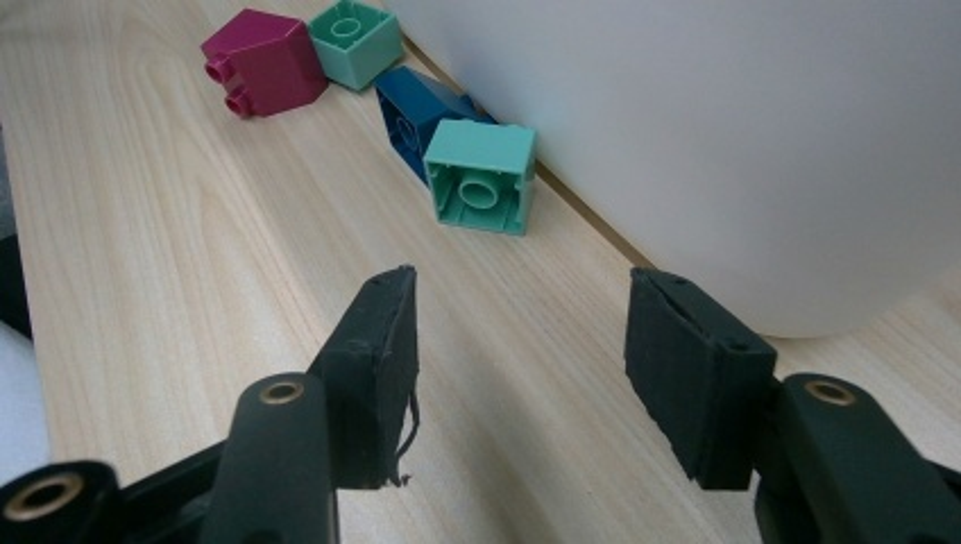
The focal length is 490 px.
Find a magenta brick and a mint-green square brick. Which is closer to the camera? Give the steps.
Magenta brick: pixel (259, 51), depth ≈ 19.4 cm
Mint-green square brick: pixel (479, 157), depth ≈ 14.9 cm
Depths: 14.9 < 19.4
Closer: mint-green square brick
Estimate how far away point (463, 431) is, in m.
0.136
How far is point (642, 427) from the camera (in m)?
0.134
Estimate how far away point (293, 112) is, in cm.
21.6
